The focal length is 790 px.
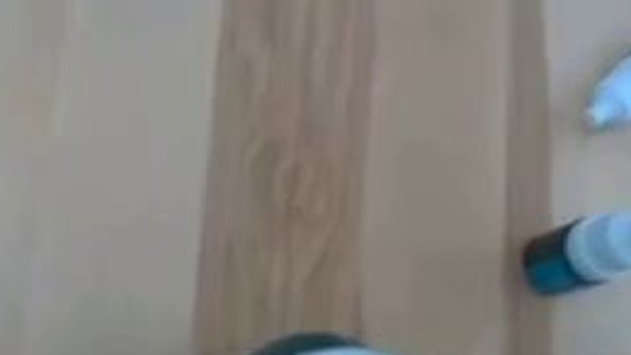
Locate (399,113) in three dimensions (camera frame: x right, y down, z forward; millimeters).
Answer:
(25, -19, 240)

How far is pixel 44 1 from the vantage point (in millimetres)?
222

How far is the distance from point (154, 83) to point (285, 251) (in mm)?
60

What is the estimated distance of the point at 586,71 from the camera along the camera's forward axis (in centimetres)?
26.0

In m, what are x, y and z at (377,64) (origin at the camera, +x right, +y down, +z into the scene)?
(0.018, -0.033, 0.243)

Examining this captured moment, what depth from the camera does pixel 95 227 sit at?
0.209 m

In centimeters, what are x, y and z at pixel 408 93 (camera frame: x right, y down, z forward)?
(2.8, -2.4, 24.3)

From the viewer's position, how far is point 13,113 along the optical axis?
0.212 meters

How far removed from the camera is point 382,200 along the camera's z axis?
232 millimetres

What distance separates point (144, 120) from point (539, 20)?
0.130 m

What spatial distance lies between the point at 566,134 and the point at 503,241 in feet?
0.137

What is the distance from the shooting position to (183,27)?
230 millimetres

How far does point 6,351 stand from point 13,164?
0.050 m

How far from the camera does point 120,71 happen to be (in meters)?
0.222

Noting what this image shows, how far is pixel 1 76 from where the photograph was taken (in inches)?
8.39

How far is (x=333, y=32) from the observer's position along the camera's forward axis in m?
0.242
